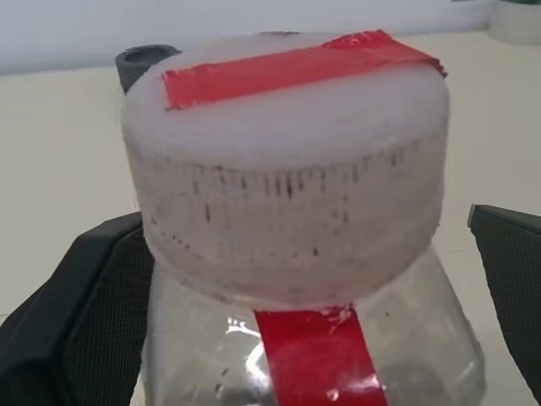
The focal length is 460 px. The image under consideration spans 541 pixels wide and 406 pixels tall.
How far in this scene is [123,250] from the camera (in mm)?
76

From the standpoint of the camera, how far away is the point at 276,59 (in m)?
0.066

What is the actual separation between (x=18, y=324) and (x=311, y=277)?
0.040 m

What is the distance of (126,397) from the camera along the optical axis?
0.076 metres

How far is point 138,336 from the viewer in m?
0.081

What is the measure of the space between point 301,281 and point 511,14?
2.045 feet

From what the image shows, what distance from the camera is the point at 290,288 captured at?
6.6 cm

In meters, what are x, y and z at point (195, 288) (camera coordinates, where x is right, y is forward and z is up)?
(-0.011, 0.072, -0.013)

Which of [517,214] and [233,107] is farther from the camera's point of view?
[517,214]

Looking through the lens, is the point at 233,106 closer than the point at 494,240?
Yes

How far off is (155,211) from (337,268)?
0.028 meters

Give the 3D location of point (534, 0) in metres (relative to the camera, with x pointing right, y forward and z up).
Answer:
(0.331, 0.547, 0.254)

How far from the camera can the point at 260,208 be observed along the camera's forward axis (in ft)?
0.199

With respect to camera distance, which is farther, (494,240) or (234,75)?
(494,240)

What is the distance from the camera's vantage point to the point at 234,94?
0.207 ft

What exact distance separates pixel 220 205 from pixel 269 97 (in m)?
0.016

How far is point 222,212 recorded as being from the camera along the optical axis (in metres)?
0.062

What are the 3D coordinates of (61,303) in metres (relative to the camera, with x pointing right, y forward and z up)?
(-0.028, 0.065, -0.014)

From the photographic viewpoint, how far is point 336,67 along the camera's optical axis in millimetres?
64

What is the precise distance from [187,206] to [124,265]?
20mm

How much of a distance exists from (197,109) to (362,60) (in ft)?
0.080
